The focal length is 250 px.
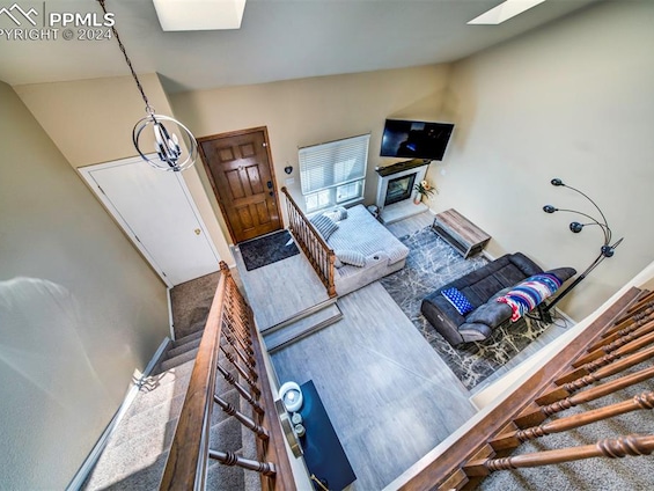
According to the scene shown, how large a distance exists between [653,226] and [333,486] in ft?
13.7

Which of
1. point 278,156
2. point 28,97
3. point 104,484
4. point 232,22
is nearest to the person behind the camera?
point 104,484

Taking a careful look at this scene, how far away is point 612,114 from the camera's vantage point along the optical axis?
257 centimetres

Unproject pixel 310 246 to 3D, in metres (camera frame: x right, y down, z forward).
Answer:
(-0.23, 0.01, 3.94)

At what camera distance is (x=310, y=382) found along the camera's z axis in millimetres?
2646

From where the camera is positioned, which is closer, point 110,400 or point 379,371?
point 110,400

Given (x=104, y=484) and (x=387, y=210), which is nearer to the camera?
(x=104, y=484)

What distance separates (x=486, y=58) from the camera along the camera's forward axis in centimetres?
363

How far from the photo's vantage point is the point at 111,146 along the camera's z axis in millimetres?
2676

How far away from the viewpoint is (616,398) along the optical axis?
100 centimetres

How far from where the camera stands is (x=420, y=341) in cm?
326

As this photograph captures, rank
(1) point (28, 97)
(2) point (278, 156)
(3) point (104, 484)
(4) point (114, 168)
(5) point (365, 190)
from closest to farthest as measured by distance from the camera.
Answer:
(3) point (104, 484) → (1) point (28, 97) → (4) point (114, 168) → (2) point (278, 156) → (5) point (365, 190)

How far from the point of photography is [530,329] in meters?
3.36

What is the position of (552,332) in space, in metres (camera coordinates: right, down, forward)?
(3.23, 1.25, 3.30)

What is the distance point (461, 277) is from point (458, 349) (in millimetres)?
1119

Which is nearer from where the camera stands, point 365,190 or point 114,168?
point 114,168

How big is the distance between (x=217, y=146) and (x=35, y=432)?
3.19m

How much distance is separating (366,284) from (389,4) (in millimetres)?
3252

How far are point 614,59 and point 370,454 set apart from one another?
486 centimetres

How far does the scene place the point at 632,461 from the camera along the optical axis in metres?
0.79

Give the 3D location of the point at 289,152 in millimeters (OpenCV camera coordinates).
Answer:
(-565, -1492, 3987)

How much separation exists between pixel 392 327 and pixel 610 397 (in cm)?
247

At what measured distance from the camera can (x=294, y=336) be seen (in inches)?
130
